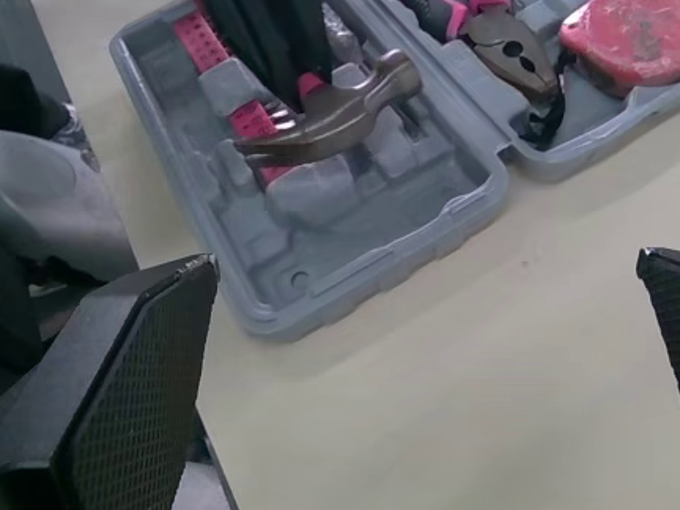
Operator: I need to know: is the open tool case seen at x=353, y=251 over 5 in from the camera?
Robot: yes
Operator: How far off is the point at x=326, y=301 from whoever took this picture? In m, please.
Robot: It's roughly 0.227 m from the lens.
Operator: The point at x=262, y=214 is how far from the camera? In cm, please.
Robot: The point at x=262, y=214 sits about 26.2 cm away.
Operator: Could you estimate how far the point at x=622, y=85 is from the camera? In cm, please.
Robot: 25.0 cm or so.
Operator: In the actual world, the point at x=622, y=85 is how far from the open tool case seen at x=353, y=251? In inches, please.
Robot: I get 5.2 in.
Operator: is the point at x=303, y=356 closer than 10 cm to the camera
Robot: no
